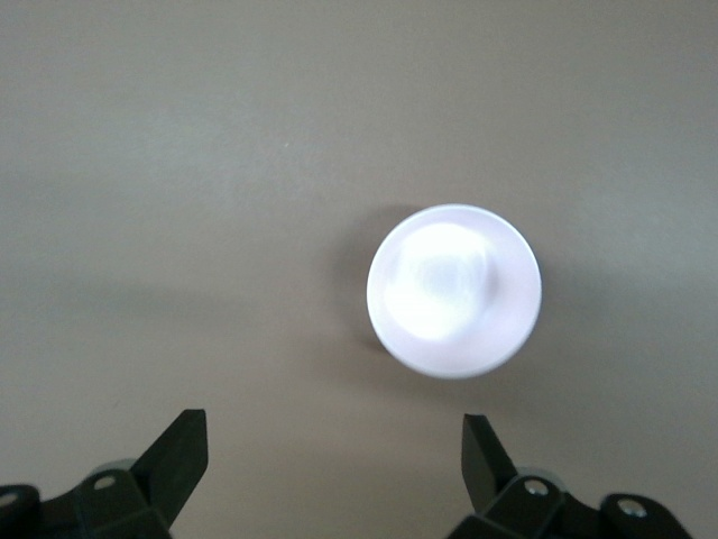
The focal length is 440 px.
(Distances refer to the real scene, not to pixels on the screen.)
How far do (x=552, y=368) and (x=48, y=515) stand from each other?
1.084ft

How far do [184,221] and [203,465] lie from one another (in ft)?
0.762

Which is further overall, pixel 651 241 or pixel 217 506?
pixel 217 506

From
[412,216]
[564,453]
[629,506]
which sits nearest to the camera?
[629,506]

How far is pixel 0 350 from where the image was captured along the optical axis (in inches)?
14.00

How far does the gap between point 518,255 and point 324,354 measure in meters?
0.166

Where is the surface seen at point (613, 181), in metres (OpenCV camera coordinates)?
(0.188, -0.070, 0.324)

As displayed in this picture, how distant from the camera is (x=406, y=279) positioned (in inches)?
12.81

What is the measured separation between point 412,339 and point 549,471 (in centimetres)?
16.2

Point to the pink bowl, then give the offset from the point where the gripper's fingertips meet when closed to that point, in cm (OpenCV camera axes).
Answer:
(453, 290), offset (7.9, -5.0, 16.3)

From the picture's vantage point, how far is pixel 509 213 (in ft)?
1.084

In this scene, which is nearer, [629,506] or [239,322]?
[629,506]

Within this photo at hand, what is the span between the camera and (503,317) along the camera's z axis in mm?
321

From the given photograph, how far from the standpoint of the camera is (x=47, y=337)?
0.353 m

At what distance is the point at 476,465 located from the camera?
0.131m

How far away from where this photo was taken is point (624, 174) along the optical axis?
12.72 inches

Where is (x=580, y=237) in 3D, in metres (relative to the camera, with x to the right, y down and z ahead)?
(0.166, -0.028, 0.330)

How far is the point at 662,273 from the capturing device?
331 millimetres
